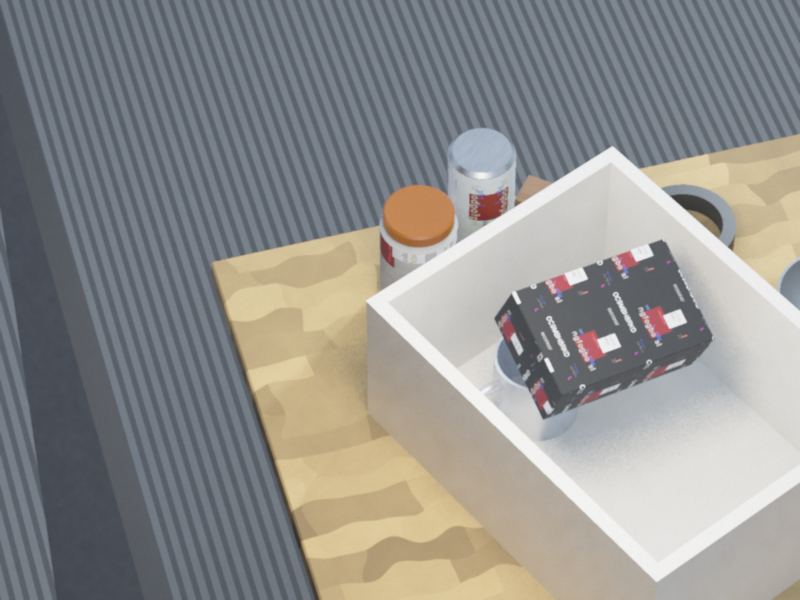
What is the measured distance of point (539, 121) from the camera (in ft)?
14.418

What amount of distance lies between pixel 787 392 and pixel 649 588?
0.322 metres

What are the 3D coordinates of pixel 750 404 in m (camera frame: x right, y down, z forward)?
(0.334, 0.100, 3.222)

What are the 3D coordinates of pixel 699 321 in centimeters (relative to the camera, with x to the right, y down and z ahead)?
(27.5, 1.9, 309.7)

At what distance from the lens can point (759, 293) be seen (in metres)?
3.100

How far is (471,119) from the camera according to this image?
439.7cm

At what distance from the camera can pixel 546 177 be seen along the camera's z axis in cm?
433.4

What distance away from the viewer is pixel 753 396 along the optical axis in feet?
10.526

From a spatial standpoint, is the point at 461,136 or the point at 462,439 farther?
the point at 461,136

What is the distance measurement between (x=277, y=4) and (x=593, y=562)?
1702 mm

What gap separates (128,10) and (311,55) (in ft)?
0.851

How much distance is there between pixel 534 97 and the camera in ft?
14.506

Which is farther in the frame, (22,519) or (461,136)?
(22,519)

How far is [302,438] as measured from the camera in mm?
3207

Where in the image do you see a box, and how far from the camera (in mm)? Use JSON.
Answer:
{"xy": [603, 328], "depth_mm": 3070}

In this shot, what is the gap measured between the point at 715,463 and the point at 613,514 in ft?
0.375

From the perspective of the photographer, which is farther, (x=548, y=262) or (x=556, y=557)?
(x=548, y=262)

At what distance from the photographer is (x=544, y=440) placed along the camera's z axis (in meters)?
3.201
